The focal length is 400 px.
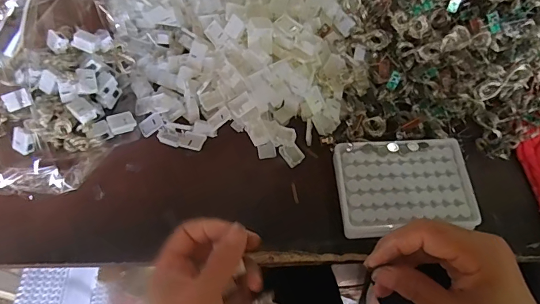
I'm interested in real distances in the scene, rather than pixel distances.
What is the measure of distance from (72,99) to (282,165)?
9.70 inches

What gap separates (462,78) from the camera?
17.33 inches

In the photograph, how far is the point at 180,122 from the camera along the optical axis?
46.6cm

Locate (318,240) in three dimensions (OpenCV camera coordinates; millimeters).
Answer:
(49, 90, 406)

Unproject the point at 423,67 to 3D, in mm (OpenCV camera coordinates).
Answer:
(168, -92, 439)

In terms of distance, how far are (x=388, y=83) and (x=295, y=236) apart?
0.635 ft

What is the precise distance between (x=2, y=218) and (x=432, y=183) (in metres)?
0.435

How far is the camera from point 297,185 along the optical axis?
432 millimetres

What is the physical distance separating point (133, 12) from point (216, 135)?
0.630 feet

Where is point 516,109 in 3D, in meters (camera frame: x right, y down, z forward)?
(0.275, -0.048, 0.448)

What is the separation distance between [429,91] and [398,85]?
0.034 meters

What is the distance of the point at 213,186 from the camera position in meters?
0.431

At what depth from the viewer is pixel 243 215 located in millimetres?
419

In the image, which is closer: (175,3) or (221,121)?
(221,121)

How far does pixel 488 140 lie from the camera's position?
44.7 cm

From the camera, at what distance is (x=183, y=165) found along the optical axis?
444 millimetres

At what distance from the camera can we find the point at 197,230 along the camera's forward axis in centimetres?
31.7

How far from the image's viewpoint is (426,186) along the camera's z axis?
0.405 m

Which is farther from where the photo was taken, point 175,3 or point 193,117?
point 175,3

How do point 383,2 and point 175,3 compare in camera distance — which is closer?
point 383,2

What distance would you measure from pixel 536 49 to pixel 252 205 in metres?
0.341
